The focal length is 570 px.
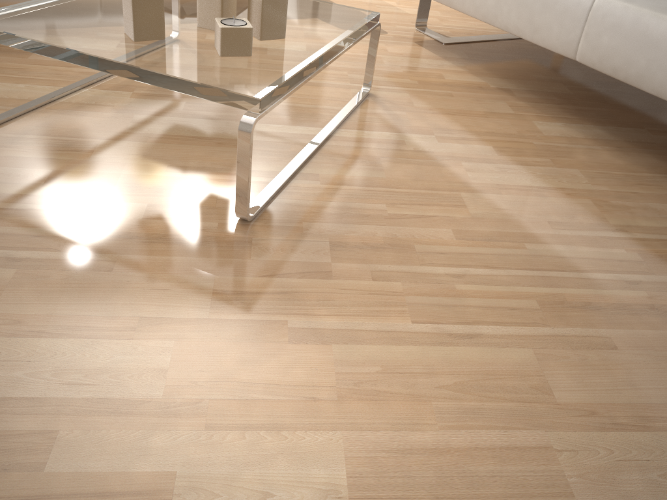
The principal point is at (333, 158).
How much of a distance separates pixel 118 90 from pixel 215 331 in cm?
93

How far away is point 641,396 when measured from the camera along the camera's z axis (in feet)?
2.71

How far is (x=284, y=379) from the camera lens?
78 cm

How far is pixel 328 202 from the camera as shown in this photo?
118 centimetres

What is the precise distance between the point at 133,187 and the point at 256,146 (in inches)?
12.4

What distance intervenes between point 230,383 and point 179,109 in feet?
2.87

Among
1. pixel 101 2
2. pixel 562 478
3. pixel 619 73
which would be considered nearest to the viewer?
pixel 562 478

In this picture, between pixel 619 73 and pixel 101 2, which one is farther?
pixel 619 73

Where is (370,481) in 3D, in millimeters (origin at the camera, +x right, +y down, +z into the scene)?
(44, 379, 670)

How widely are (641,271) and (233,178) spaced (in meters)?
0.83

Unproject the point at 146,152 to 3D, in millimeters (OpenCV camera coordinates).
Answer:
(-419, -15, 1275)

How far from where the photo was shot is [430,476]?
0.68 metres

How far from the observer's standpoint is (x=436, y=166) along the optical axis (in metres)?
1.37

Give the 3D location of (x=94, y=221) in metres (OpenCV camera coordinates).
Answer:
(-0.44, 0.11, 1.04)

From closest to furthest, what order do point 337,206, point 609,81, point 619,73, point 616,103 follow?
1. point 337,206
2. point 619,73
3. point 616,103
4. point 609,81

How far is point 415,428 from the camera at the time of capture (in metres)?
0.74

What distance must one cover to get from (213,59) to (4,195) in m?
0.47

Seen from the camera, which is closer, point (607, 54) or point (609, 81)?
point (607, 54)

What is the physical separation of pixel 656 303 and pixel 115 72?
1.07 m

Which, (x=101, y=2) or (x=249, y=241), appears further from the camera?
(x=101, y=2)

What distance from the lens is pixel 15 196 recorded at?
1.07 meters

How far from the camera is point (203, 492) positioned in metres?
0.64

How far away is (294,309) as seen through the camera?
35.4 inches
